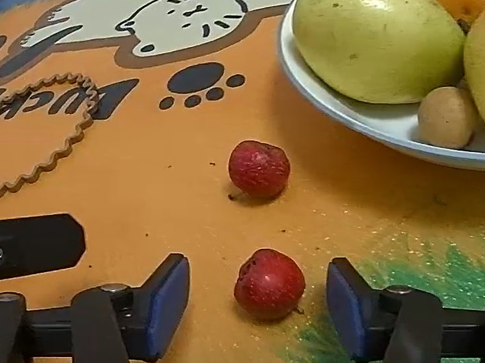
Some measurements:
Judging by the image, how wide do you think the small red fruit @ (270, 285) is? In millimeters, please.
Around 23 millimeters, I'd say.
What's the range from the camera to the small tan round fruit @ (447, 112)? In millimeters, please.
Its depth is about 187 millimeters.
Find the depth of the small red fruit @ (270, 285). In millimeters, please.
It's roughly 164 millimeters from the lens.
